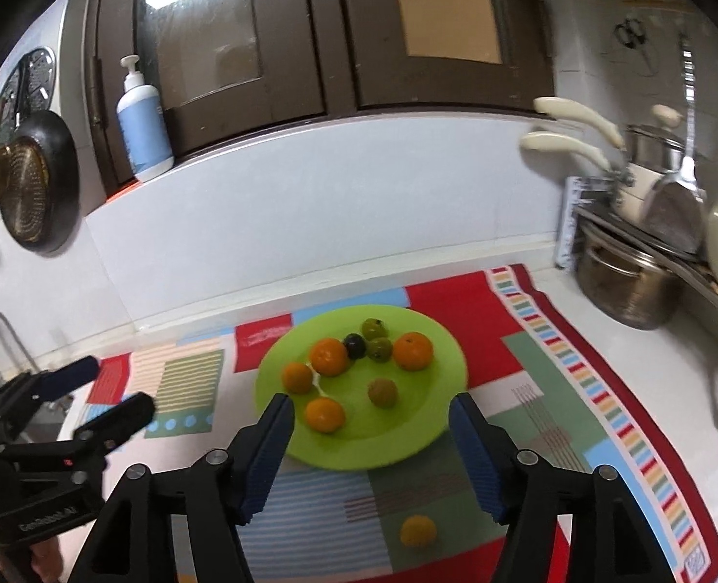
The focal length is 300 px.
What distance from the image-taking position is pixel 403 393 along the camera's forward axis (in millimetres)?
277

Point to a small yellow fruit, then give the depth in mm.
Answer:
(417, 531), 151 mm

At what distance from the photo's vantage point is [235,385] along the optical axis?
322 mm

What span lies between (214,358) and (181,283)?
11.5cm

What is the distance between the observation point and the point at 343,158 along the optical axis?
1.077 ft

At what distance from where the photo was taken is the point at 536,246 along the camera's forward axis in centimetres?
42.2

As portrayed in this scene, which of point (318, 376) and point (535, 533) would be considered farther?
point (318, 376)

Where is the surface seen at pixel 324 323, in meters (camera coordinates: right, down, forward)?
(-0.043, 0.039, 0.370)

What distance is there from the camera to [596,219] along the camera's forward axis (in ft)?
1.023

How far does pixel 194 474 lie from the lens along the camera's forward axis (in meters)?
0.060

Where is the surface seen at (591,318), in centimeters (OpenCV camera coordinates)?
(32.2, 3.0, 32.3)

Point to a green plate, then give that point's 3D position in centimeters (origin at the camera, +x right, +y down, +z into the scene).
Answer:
[416, 430], at (4.8, 11.7, 22.9)

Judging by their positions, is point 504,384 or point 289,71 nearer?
point 504,384

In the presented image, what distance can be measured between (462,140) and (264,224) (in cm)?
27.2

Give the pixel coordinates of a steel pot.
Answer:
(630, 284)

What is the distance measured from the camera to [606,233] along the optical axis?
294mm

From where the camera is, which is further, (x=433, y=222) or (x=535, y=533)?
(x=433, y=222)

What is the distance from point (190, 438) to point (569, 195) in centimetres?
59.5

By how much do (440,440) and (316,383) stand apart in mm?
140

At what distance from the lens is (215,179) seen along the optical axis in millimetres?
310
